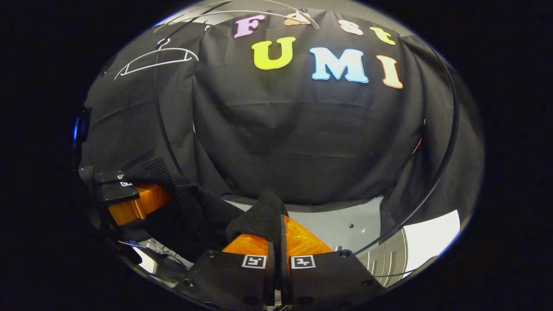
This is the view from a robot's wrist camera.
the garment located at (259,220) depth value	4.3in
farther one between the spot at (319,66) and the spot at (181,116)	the spot at (181,116)
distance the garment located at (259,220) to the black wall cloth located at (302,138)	29.0in
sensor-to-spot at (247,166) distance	37.2in
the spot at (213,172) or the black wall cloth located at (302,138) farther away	the spot at (213,172)
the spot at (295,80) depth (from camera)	26.6in
